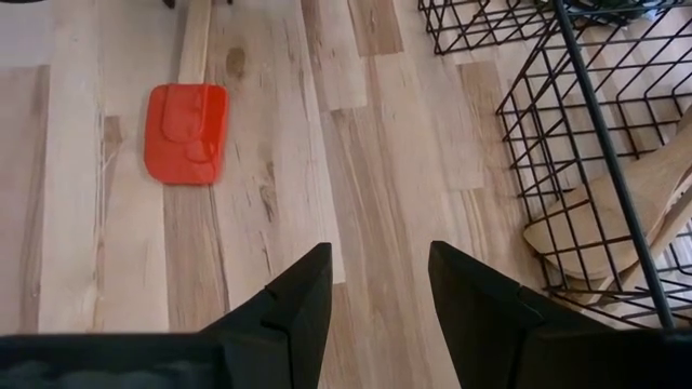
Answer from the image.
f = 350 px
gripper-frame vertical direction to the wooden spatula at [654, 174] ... Down.
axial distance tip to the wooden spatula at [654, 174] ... 15 cm.
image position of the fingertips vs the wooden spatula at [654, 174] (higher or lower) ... Lower.
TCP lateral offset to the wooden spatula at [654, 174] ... Right: 21 cm.
